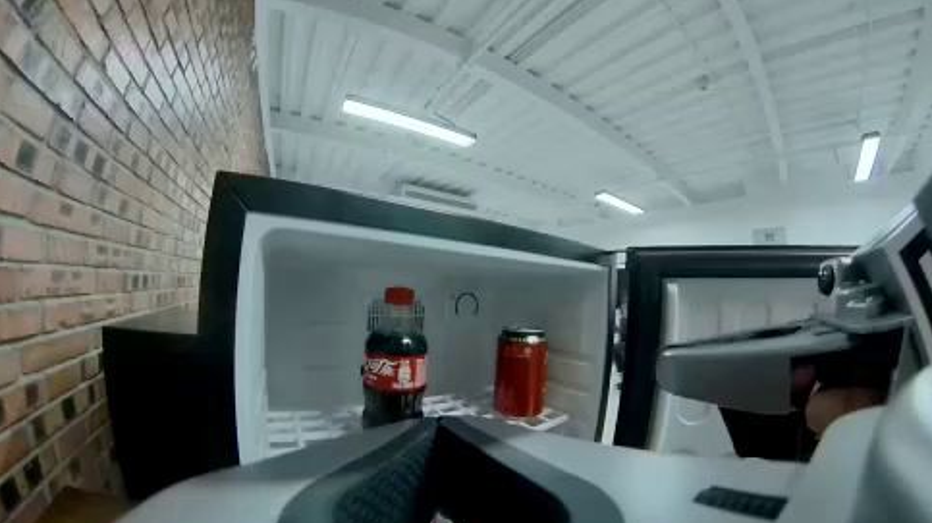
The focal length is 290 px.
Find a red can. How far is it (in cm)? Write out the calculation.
Position in the image: (521, 371)
Edges: (496, 374), (547, 374)
Apparent size = 547 - 496 = 51 px
Real size ≈ 6.3 cm
Depth = focal length * real size / apparent size = 290 * 6.3 / 51 = 35.8 cm
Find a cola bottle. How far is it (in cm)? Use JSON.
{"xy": [394, 359], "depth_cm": 24.7}
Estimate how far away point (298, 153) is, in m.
3.31
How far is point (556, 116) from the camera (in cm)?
216.8
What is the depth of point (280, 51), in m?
1.72
